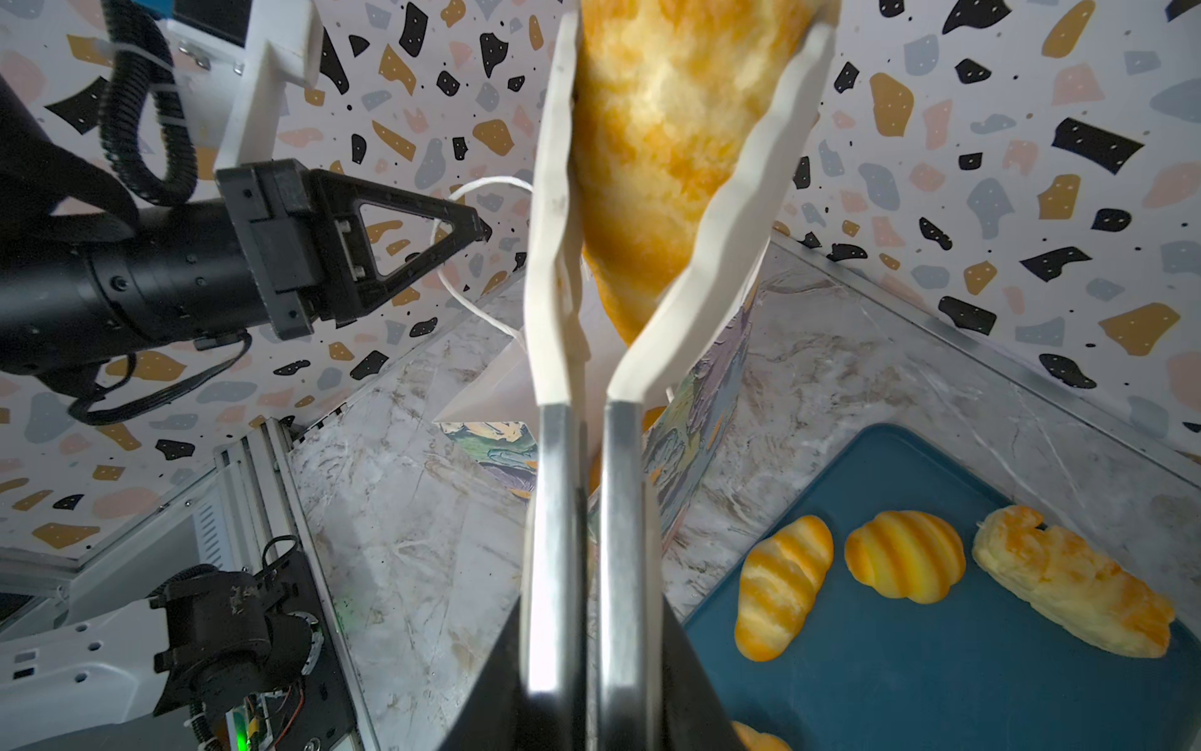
**Question:** Which way should the wrist camera pan, right or left, to push the loaf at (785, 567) out of the image soonest?
**Answer:** left

**Question:** To slide the croissant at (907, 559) toward the centre of the photo, which side of it should you push on, right or left?
**Answer:** right

**Question:** Which side of centre, right or left, is the only one the croissant is present in?
**Answer:** right

**Question:** After the wrist spins the camera 180 degrees about its viewing axis, where does the loaf appear, right or left?
**Answer:** left

